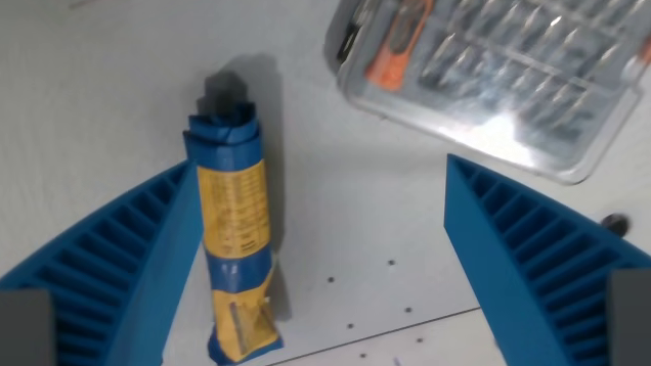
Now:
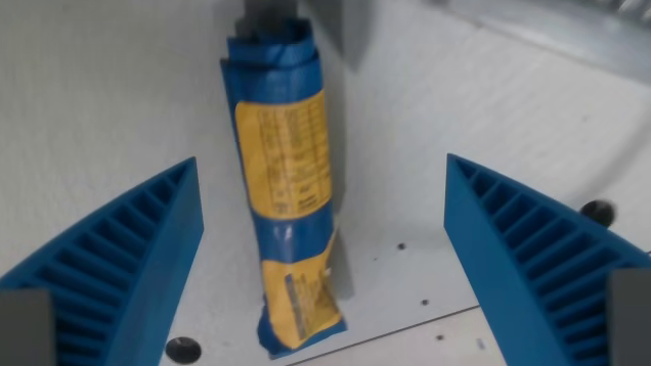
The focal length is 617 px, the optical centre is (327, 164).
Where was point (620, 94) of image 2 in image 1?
[503, 167]
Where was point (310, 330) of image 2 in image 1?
[250, 347]
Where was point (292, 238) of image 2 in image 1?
[236, 273]
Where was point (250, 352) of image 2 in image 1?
[201, 362]
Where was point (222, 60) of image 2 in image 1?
[184, 132]
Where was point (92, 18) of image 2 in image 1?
[82, 94]
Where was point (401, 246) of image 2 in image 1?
[331, 280]
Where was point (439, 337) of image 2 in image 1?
[362, 355]
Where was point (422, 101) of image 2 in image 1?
[346, 166]
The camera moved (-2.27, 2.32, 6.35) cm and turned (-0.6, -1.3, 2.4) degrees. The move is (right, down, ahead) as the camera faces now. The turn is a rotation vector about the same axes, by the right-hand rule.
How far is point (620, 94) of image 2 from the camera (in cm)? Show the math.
Match in image 1: (503, 167)
Lens distortion: small
Corrected for the turn = (503, 167) rotated by (0.6, 1.3, -2.4) degrees = (518, 153)
Shift in x = 518 - 620 = -102 px
Pixels from centre = 518 - 327 = 191 px
Depth = (focal length * move right - pixels from centre * move ahead) / shift = (617 * (-2.27) - 191 * 6.35) / (-102) = (-1400.59 - 1212.85) / (-102) = -2613.44 / (-102) = 25.6 cm
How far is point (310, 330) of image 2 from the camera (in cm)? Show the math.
Match in image 1: (250, 347)
Lens distortion: small
Corrected for the turn = (250, 347) rotated by (0.6, 1.3, -2.4) degrees = (272, 342)
Shift in x = 272 - 310 = -38 px
Pixels from centre = 272 - 327 = -55 px
Depth = (focal length * move right - pixels from centre * move ahead) / shift = (617 * (-2.27) - (-55) * 6.35) / (-38) = (-1400.59 - (-349.25)) / (-38) = -1051.34 / (-38) = 27.7 cm
